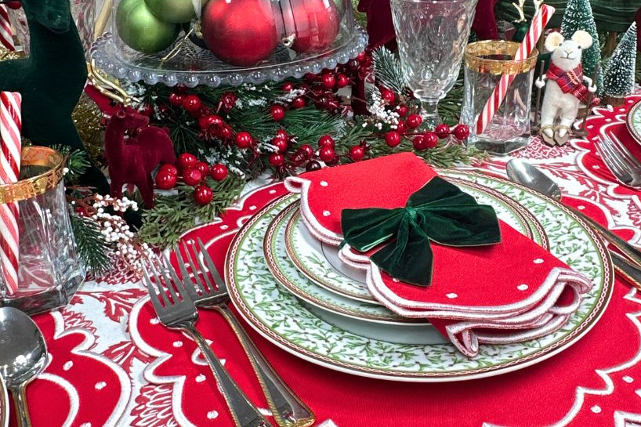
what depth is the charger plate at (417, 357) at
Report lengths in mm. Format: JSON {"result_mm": 723}
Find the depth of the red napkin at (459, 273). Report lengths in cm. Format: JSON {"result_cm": 74.9}
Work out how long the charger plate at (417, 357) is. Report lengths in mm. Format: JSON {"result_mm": 261}
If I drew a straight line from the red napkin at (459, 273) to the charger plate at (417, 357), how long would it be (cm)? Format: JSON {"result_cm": 6.8}
